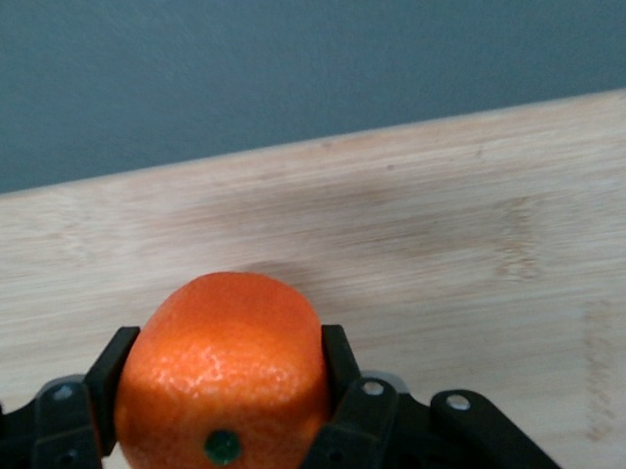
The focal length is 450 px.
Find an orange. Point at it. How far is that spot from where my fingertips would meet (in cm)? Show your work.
Where the fingertips would meet: at (231, 365), depth: about 16.4 cm
Orange: at (224, 387), depth: about 11.1 cm
Ahead = object depth - fingertip depth = 11.1 - 16.4 = -5.3 cm
Right of the fingertips: about 0.2 cm
Down from the fingertips: about -1.5 cm
Straight-line distance = sqrt(ahead^2 + right^2 + down^2) = sqrt((-5.3)^2 + 0.2^2 + (-1.5)^2) = 5.5 cm
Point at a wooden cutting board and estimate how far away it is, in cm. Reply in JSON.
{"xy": [461, 242], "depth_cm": 18.5}
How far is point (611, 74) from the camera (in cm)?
18.4
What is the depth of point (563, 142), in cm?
17.7
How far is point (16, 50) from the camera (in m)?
0.19
